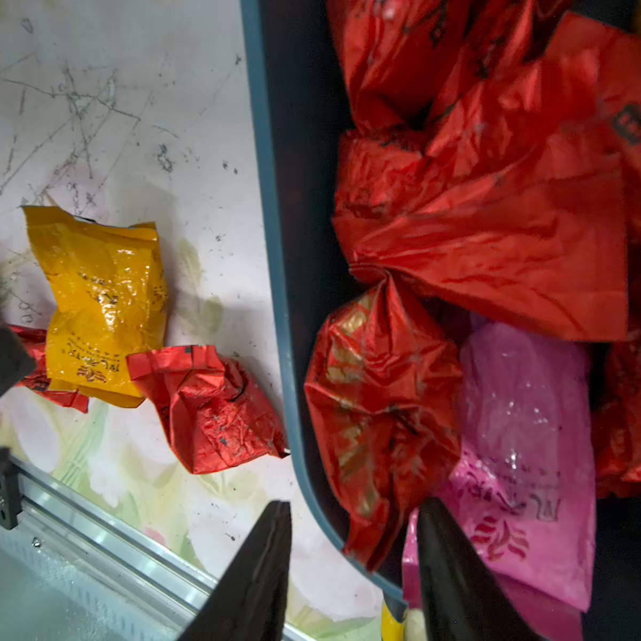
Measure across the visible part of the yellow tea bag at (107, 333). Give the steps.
Real span: about 10.3 cm
Endpoints: (91, 223), (118, 406)
Span in the image = sqrt((118 - 91)^2 + (406 - 223)^2) = 185 px
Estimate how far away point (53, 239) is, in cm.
17.1
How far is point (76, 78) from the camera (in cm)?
19.8
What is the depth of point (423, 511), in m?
0.088
